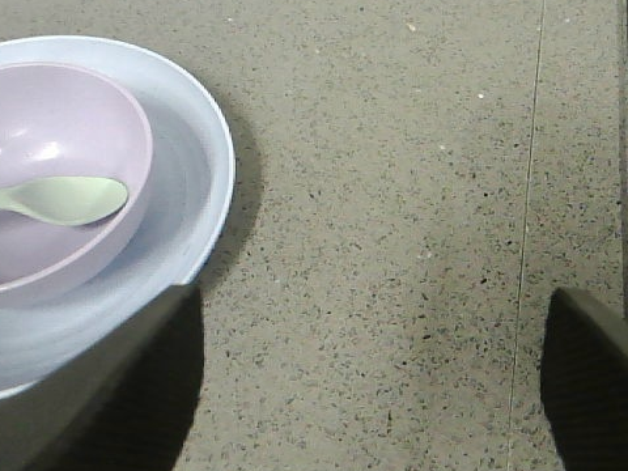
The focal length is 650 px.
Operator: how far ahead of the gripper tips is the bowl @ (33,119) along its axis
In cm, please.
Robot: about 24.9 centimeters
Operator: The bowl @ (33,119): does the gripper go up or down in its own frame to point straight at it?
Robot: down
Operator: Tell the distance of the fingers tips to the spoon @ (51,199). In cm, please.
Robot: about 27.6 centimeters
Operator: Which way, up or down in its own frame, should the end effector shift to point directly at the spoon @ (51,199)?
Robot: down
